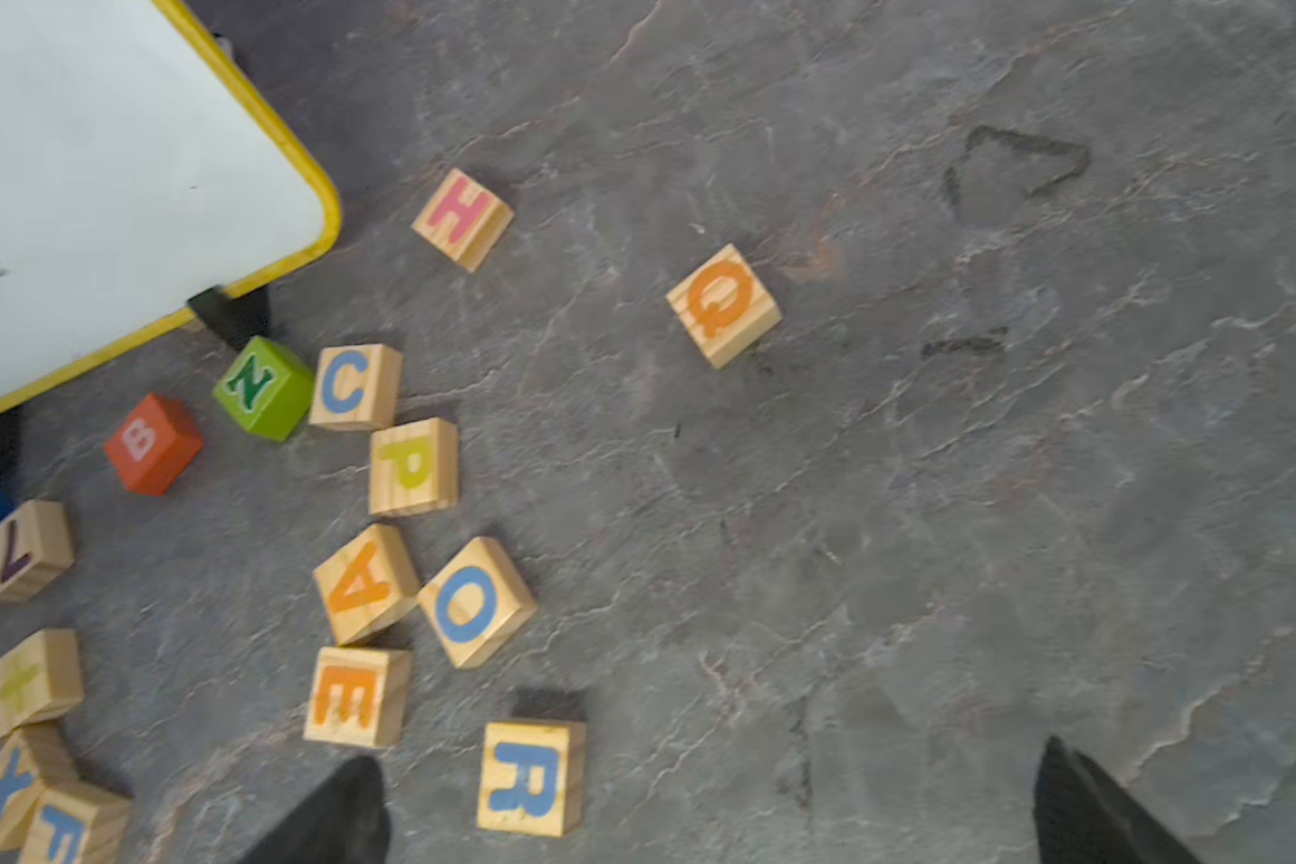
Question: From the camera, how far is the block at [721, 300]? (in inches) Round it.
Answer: 11 inches

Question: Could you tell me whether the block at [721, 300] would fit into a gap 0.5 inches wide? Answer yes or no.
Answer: No

